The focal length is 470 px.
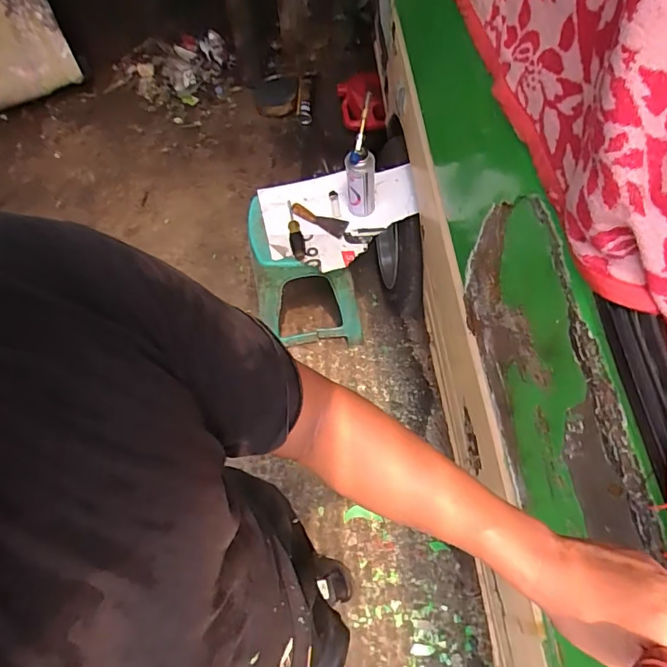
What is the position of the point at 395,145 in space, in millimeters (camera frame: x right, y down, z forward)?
(179, -540, 1353)

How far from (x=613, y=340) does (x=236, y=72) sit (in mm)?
2043

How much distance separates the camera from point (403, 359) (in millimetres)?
1494

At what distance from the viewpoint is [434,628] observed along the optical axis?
120.2 centimetres

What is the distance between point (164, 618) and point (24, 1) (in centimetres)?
226.6

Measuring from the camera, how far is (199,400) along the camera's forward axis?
0.26 meters

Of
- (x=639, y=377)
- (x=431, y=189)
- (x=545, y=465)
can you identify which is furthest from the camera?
(x=431, y=189)

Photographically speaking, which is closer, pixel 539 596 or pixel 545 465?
pixel 539 596

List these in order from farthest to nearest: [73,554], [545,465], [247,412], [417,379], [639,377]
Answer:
[417,379] > [545,465] > [639,377] > [247,412] > [73,554]

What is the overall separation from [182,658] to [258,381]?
0.16 m

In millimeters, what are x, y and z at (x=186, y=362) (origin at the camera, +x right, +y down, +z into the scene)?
(-80, 16, 258)

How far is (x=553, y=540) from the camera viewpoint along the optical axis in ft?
1.18

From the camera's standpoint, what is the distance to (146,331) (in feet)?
0.79

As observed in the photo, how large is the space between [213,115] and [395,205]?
3.836 ft

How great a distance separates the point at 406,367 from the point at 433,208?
53.6cm

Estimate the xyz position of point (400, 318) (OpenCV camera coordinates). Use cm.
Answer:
(21.9, -4.8, 154.7)

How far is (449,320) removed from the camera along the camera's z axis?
1.03 meters

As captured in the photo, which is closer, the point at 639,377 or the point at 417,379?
the point at 639,377

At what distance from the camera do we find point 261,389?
335mm

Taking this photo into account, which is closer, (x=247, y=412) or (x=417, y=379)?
(x=247, y=412)

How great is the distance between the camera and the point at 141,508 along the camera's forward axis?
0.707 ft

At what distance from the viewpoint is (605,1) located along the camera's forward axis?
46.1 centimetres

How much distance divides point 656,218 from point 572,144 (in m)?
0.14
